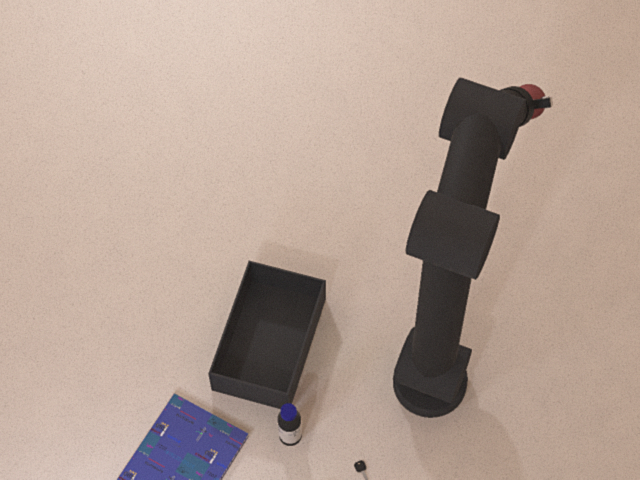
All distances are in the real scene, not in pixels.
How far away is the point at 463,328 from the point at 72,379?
77.5 centimetres

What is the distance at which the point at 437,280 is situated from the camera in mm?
2329

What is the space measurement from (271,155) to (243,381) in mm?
560

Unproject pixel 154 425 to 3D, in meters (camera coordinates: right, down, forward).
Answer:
(-0.316, 0.354, 2.740)

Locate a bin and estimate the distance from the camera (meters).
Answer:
(268, 335), 2.841 meters

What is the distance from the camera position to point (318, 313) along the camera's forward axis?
2.824m

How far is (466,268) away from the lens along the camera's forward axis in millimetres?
2232

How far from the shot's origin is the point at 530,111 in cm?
257.1

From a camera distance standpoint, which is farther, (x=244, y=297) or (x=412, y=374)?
(x=244, y=297)

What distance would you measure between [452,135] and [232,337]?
2.260 feet

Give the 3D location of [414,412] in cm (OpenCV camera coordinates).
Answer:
(18.1, 33.1, 275.0)

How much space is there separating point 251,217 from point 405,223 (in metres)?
0.319

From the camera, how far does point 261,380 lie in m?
2.795

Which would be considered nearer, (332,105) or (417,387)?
(417,387)

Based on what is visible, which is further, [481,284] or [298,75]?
[298,75]

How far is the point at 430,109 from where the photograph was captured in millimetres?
3095

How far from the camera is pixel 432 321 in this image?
245.9 cm

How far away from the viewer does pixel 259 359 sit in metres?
2.816
